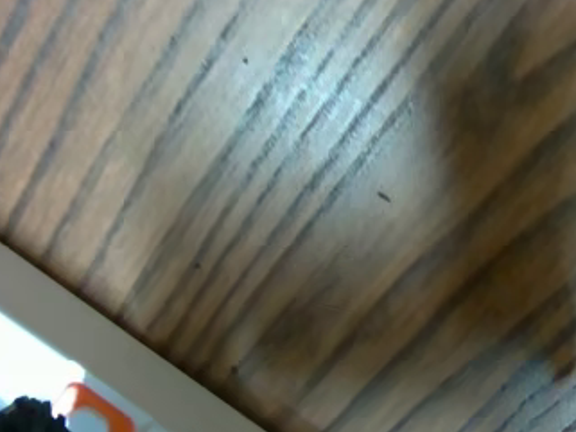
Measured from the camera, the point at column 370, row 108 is eleven centimetres away.
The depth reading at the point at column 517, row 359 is eleven centimetres.
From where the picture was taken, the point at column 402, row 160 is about eleven centimetres away.
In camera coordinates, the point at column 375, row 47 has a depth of ten centimetres.
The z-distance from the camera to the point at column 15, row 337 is eleven centimetres.
